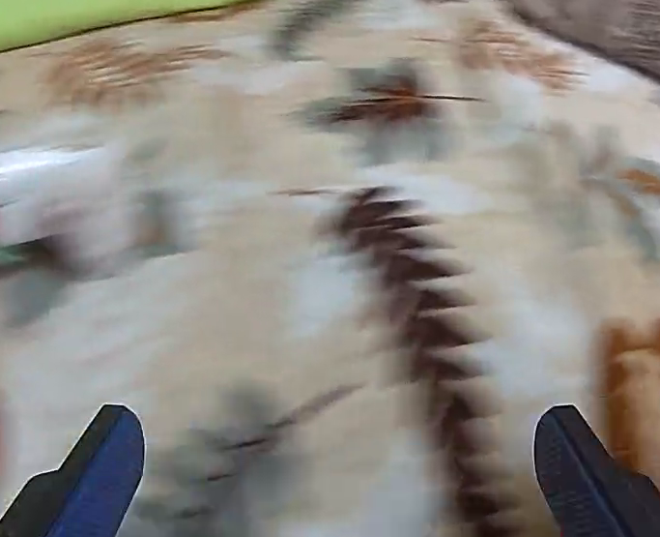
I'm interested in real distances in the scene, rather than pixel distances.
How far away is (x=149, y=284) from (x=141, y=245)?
0.098ft

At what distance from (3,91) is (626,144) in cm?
50.0

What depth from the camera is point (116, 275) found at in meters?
0.285

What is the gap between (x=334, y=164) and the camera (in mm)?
368

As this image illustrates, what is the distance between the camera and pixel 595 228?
34.1cm

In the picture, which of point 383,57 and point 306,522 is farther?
point 383,57

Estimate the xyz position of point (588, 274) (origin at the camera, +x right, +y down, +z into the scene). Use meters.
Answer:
(0.144, 0.004, 0.311)

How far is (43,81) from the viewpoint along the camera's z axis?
16.76 inches

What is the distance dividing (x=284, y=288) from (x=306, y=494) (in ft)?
0.348

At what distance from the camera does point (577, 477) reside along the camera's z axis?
0.315ft

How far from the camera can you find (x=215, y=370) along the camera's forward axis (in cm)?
24.6

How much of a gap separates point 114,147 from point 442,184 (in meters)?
0.212

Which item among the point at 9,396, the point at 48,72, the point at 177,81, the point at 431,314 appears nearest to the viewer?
the point at 9,396

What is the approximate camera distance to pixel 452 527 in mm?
209

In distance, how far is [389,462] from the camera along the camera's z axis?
22.5cm

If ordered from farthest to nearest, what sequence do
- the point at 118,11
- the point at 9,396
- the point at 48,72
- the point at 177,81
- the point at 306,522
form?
the point at 118,11, the point at 48,72, the point at 177,81, the point at 9,396, the point at 306,522

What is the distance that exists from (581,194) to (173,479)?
11.88 inches

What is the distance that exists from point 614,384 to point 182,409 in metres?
0.200

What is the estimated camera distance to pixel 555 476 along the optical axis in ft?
0.355

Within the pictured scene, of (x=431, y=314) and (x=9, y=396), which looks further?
(x=431, y=314)

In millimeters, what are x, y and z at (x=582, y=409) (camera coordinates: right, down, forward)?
(115, 65, 251)

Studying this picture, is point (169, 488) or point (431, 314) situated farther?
point (431, 314)

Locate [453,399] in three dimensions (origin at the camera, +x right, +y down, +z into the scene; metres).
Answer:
(0.053, 0.056, 0.247)
